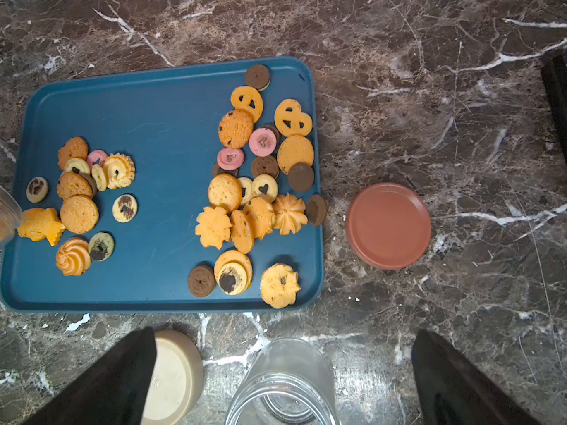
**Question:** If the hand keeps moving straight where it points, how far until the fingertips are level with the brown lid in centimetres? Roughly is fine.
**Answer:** 17 cm

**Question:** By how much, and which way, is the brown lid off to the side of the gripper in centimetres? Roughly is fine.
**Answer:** right 10 cm

